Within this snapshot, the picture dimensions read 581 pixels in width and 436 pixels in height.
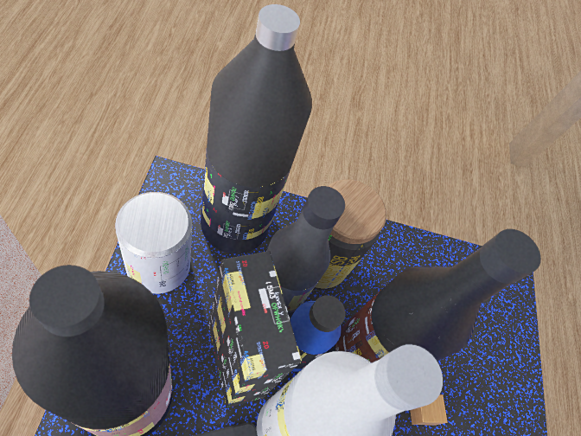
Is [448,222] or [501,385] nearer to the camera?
[501,385]

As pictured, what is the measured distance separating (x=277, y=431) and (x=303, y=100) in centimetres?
27.4

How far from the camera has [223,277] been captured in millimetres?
372

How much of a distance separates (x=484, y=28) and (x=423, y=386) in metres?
2.55

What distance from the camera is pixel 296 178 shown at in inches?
66.82

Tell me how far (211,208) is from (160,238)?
7.8 centimetres

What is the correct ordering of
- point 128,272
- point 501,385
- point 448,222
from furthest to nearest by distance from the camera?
point 448,222
point 501,385
point 128,272

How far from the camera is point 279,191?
48.5 centimetres

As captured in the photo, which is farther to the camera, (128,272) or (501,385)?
(501,385)

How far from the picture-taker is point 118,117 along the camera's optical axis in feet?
5.47

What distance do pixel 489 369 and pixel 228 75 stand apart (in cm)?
46.3

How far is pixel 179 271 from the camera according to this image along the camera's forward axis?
1.646 feet

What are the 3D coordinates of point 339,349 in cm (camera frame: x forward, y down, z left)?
(49.2, 13.9, -5.1)

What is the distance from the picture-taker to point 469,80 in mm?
2158

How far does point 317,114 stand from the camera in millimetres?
1870

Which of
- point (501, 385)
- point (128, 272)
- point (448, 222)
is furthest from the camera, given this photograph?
point (448, 222)

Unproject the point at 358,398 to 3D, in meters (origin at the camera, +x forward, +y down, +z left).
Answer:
(0.272, 0.105, -0.039)

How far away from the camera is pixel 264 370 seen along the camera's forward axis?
33.5 centimetres

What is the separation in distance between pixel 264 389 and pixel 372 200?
214mm

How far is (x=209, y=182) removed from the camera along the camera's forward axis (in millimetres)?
476

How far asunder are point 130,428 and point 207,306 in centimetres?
19.2

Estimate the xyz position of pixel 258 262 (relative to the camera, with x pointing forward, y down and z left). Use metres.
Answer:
(0.373, 0.036, 0.026)
